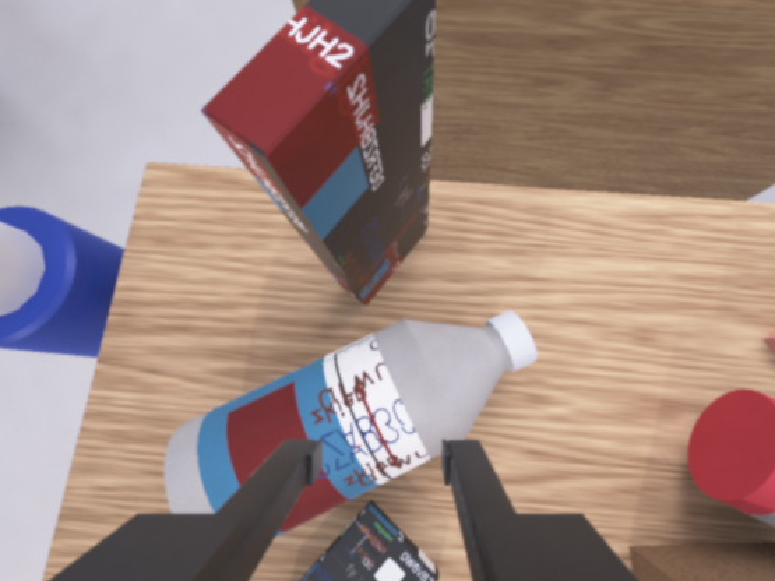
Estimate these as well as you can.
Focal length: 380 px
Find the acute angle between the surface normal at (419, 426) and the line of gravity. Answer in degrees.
28
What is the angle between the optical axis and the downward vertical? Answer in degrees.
15
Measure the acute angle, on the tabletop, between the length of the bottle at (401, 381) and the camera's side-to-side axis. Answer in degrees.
25
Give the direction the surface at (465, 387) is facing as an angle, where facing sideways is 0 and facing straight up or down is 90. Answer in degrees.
51
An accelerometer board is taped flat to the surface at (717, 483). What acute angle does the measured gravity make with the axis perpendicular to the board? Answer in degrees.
90
